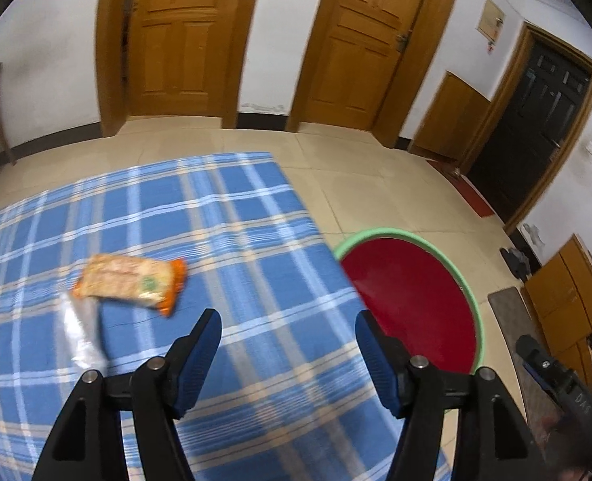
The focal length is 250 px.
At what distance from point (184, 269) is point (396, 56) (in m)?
2.27

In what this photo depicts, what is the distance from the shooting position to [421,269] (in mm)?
341

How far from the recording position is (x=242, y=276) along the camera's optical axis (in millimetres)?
210

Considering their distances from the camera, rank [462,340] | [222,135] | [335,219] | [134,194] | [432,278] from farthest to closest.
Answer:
[222,135] → [335,219] → [432,278] → [462,340] → [134,194]

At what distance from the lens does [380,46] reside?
1.45 meters

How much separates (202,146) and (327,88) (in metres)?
1.08

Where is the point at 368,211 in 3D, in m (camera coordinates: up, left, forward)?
(0.155, -0.384, 1.269)

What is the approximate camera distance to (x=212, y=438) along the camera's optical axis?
4.72 inches

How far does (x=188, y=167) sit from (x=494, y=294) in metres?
1.59

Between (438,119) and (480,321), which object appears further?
(438,119)

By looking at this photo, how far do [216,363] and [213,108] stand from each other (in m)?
1.87

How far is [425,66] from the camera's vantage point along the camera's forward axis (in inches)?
54.15

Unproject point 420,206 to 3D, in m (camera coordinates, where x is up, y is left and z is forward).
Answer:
(0.227, -0.806, 1.458)

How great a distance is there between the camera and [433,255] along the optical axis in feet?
1.06

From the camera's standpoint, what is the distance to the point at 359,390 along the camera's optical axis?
0.16m

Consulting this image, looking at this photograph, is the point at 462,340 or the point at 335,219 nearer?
the point at 462,340

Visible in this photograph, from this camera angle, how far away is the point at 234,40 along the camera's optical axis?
1089 millimetres

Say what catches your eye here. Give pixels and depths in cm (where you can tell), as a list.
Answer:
- blue plaid tablecloth (213, 232): 23.5 cm
- orange snack wrapper (130, 282): 15.8 cm
- clear crinkled wrapper (79, 333)
- bin (375, 232): 31.1 cm
